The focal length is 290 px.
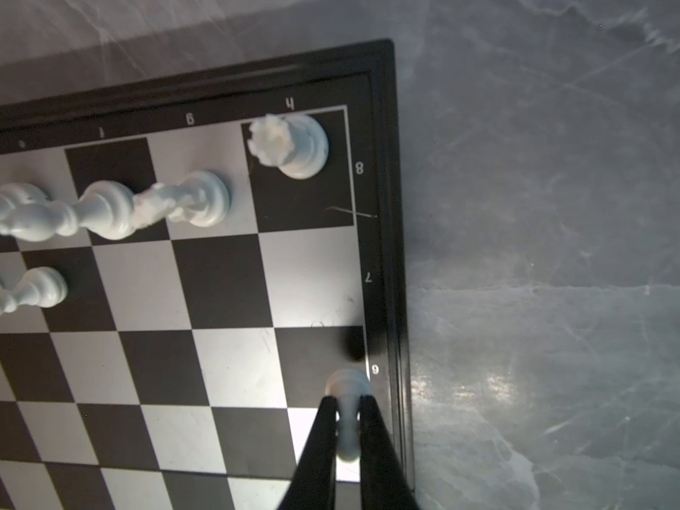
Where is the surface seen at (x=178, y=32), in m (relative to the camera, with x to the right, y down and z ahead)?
(-0.062, -0.080, 0.109)

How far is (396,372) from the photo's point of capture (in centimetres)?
11.0

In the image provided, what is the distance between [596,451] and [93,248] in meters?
0.231

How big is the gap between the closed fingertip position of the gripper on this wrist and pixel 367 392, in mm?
11

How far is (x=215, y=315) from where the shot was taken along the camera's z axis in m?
0.117

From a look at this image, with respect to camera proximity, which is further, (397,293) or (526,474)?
(526,474)

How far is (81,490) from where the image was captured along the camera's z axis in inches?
6.35

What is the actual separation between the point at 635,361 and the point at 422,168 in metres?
0.115

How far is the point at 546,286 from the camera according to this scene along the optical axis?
0.113 metres

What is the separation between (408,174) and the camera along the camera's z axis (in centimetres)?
11.0

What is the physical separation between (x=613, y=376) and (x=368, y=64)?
150 mm

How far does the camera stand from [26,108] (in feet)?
0.342

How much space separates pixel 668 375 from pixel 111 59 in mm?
256

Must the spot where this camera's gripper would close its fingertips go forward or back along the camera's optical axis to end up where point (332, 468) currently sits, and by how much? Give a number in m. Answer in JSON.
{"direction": "back", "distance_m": 0.024}

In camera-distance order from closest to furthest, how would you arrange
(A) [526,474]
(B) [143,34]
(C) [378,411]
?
(C) [378,411] → (B) [143,34] → (A) [526,474]

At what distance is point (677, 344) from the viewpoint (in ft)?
0.362

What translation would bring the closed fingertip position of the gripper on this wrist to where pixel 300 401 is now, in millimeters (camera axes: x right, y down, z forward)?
(-18, 9, 26)

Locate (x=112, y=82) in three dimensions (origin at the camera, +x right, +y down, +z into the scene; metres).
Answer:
(-0.094, -0.067, 0.119)

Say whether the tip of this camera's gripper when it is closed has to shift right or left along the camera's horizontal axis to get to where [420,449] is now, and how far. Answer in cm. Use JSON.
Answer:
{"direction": "right", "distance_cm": 3.8}

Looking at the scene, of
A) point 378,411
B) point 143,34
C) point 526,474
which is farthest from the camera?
point 526,474

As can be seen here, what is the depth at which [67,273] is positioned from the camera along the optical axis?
0.123 metres

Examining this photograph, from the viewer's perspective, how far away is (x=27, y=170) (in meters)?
0.112

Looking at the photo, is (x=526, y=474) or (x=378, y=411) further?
(x=526, y=474)

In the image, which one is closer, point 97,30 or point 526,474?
point 97,30

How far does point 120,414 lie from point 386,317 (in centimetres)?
13.5

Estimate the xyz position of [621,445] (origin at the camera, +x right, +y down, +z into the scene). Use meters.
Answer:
(0.125, 0.079, 0.126)

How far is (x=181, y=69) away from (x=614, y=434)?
233 millimetres
